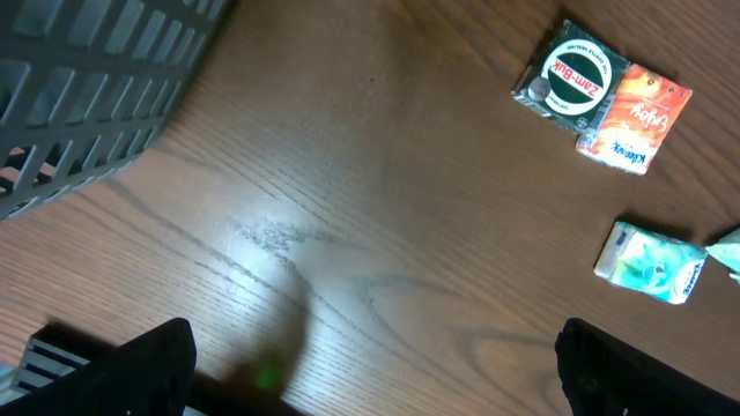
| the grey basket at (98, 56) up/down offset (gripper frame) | Up by 6.1 centimeters |
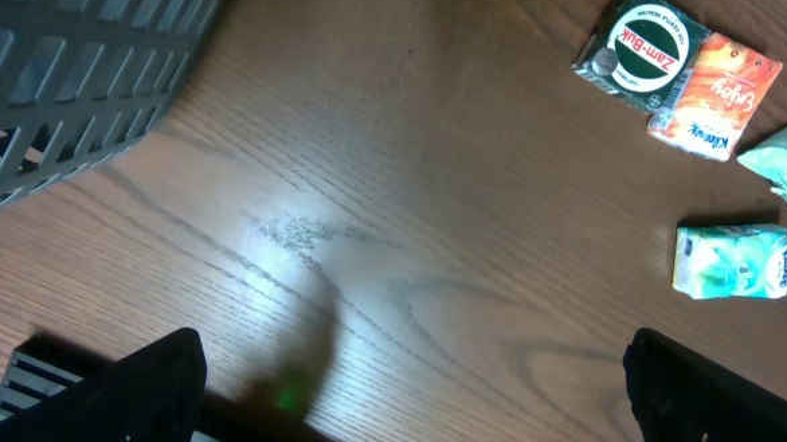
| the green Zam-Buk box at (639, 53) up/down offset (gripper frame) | Up by 3.4 centimeters |
